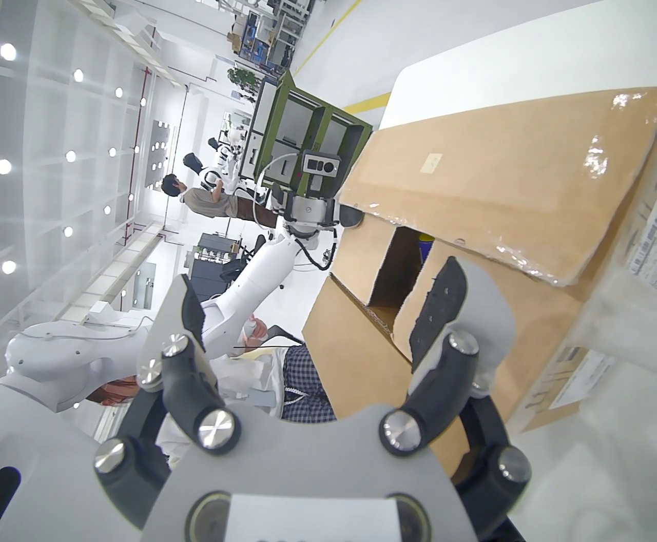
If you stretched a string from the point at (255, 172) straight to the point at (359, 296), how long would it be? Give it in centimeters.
177 cm
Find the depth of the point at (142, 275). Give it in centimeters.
566 cm or so.
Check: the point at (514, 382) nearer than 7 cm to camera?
No
